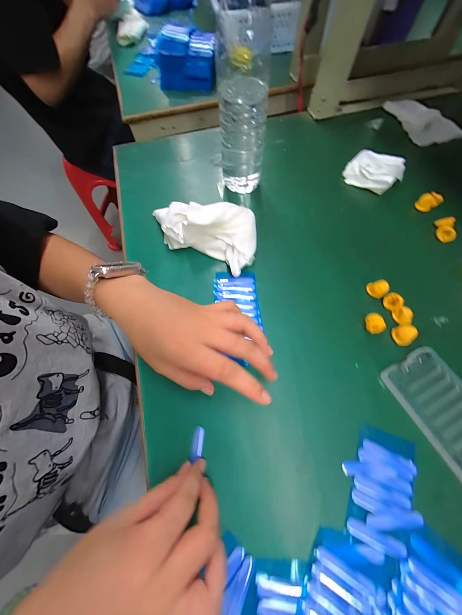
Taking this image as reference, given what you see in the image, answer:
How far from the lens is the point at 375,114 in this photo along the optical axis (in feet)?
1.469

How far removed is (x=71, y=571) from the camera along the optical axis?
5.37 inches

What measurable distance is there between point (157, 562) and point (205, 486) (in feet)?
0.189

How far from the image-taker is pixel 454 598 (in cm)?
16.9

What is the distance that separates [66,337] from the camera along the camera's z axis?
24.6 cm

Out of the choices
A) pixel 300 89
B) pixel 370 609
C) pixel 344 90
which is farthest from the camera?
pixel 300 89

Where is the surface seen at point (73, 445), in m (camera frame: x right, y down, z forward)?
(-0.192, 0.168, 0.254)

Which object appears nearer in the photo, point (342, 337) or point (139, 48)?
point (342, 337)

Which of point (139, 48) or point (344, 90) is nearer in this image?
point (344, 90)

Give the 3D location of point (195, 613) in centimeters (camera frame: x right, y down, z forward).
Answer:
(-2.3, 19.7, 13.4)

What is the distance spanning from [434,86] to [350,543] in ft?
2.721

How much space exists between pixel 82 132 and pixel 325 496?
1.040m

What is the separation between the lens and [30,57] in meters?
0.510

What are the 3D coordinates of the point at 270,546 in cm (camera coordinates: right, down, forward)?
(3.5, 21.4, 18.6)

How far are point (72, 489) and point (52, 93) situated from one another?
3.049 ft

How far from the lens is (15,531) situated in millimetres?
209

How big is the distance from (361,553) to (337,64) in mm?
686

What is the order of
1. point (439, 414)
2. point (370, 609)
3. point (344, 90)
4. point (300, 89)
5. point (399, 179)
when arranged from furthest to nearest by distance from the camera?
point (300, 89) > point (344, 90) > point (399, 179) > point (439, 414) > point (370, 609)

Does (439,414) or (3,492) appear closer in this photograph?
(3,492)

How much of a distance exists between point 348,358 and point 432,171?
1.288ft

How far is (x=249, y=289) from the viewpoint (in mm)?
281

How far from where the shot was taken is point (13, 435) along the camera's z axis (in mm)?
199

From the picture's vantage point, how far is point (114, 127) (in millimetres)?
646
